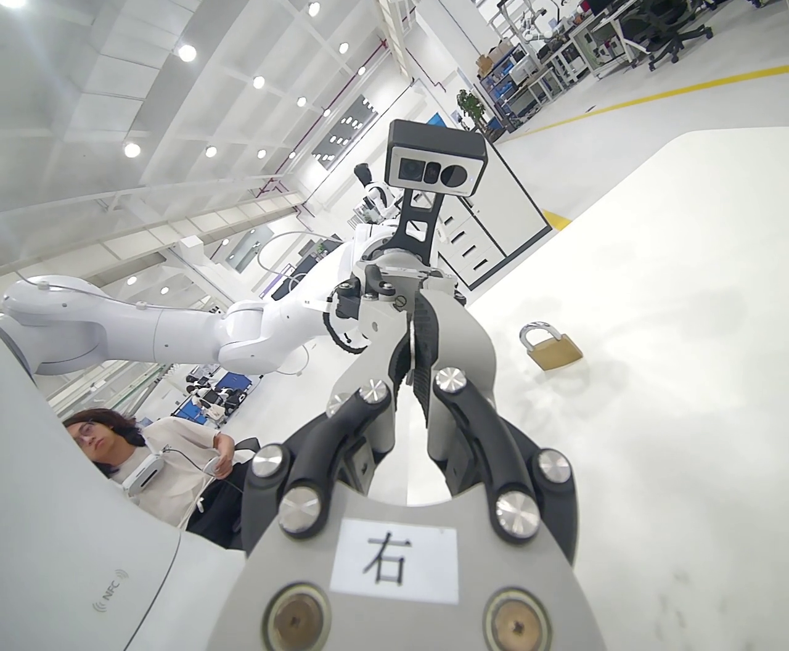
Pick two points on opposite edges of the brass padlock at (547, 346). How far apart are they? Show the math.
Physical size ≈ 4.0 cm
Edge pixels: (533, 359), (561, 334)
Size in pixels = √((561 − 533)² + (359 − 334)²) = 38 px
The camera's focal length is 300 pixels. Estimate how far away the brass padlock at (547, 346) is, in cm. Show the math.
Depth = focal length × physical size / size in pixels = 300 × 4.0 / 38 = 31.6 cm
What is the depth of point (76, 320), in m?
0.380
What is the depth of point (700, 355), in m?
0.214
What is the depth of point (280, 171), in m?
5.916
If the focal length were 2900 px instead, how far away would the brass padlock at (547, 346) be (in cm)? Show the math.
Depth = focal length × physical size / size in pixels = 2900 × 4.0 / 38 = 305.3 cm
